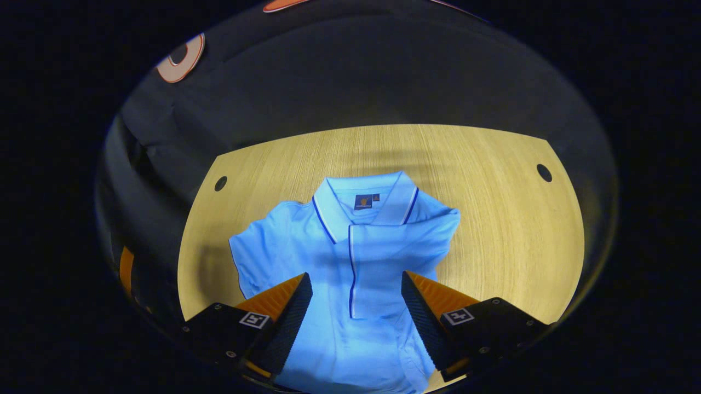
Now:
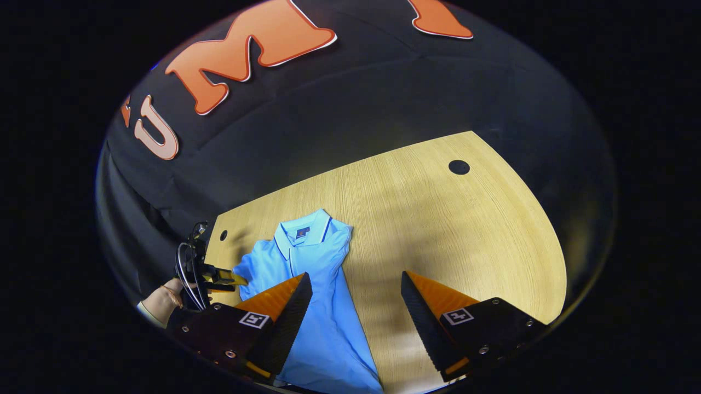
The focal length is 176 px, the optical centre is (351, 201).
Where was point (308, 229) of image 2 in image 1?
[376, 197]
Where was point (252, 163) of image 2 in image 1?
[301, 82]
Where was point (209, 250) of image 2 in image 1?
[197, 203]
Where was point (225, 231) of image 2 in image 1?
[224, 177]
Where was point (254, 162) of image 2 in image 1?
[305, 82]
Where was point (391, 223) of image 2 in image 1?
[496, 216]
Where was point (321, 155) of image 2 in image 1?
[409, 99]
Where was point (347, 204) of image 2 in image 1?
[439, 175]
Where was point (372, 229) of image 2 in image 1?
[476, 218]
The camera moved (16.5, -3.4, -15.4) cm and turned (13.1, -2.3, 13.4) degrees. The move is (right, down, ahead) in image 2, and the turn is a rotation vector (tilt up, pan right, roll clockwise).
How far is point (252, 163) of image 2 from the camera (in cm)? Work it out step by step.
Match in image 1: (301, 82)
Lens distortion: too large to triangulate
Depth by eye ≈ 45.5 cm
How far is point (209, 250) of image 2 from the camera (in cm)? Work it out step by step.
Match in image 1: (197, 203)
Lens distortion: too large to triangulate
Depth by eye ≈ 53.4 cm
